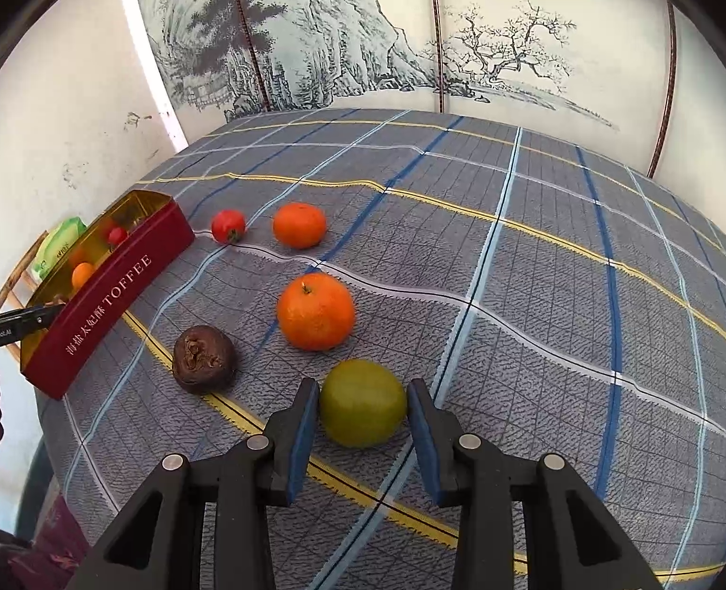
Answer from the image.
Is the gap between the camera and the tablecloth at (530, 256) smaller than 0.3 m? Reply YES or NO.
YES

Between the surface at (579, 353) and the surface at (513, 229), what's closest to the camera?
surface at (579, 353)

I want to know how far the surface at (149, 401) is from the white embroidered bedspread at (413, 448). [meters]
not found

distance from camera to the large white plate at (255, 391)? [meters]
large white plate not visible

